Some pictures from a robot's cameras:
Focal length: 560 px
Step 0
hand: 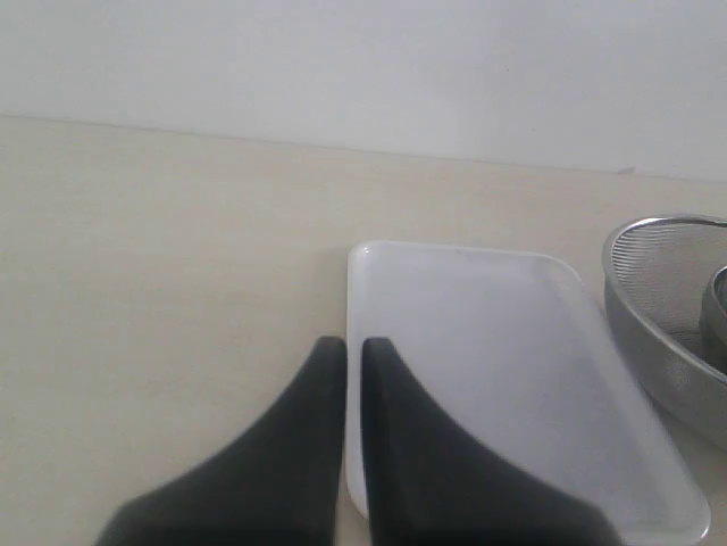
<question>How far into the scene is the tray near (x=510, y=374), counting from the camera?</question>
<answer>374 mm</answer>
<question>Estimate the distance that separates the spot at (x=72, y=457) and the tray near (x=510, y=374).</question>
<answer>262 mm</answer>
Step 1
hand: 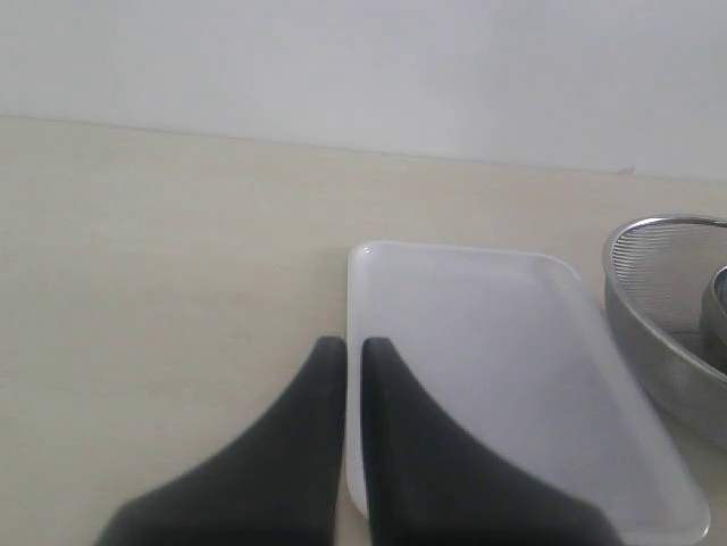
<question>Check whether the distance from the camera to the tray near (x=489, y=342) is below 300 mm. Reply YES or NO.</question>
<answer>NO</answer>
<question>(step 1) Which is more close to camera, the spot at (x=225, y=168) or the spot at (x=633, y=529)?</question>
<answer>The spot at (x=633, y=529)</answer>
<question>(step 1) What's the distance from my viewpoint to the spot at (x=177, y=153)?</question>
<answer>587 mm</answer>
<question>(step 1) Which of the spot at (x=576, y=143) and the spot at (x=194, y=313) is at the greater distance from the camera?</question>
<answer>The spot at (x=576, y=143)</answer>
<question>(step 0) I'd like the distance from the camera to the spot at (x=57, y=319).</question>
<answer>369 mm</answer>
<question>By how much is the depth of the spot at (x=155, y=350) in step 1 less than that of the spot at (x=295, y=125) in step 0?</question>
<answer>270 mm</answer>
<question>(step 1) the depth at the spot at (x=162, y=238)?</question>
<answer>458 mm</answer>
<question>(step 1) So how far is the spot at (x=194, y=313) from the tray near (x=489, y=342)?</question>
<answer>208 mm</answer>
